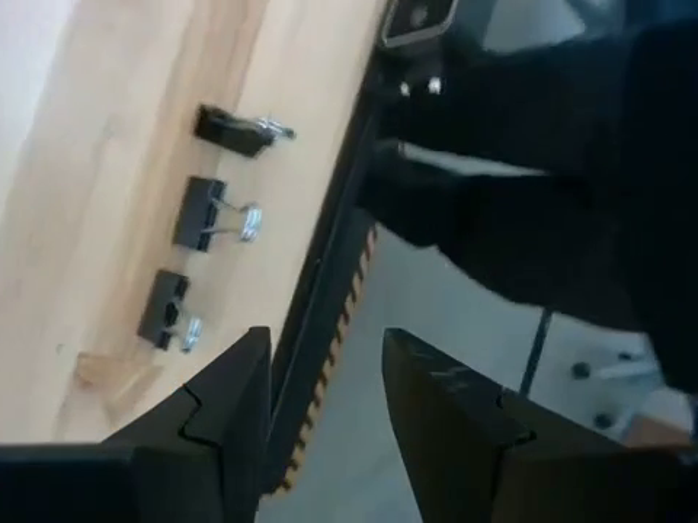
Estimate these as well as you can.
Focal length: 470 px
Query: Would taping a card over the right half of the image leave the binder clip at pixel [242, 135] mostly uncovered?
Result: Yes.
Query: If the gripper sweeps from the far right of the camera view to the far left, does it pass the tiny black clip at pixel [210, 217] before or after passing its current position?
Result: After.
